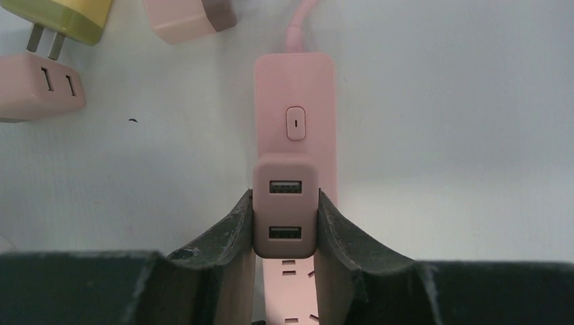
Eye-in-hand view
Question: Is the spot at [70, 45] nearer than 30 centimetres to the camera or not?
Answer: yes

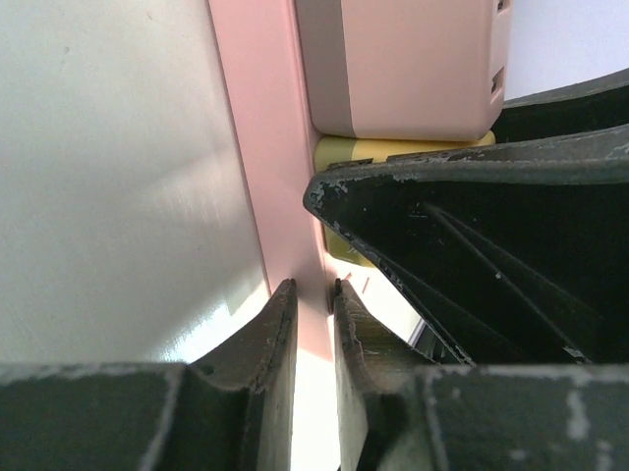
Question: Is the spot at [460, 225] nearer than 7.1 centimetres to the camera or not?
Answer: no

